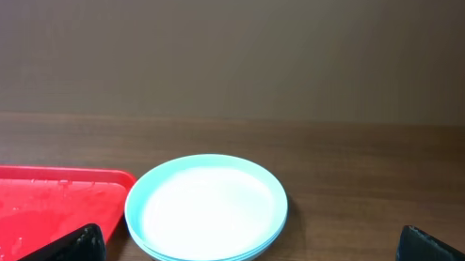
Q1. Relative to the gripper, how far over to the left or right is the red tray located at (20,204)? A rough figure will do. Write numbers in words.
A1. left: twenty-eight centimetres

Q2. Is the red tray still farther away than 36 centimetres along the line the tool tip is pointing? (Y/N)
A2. N

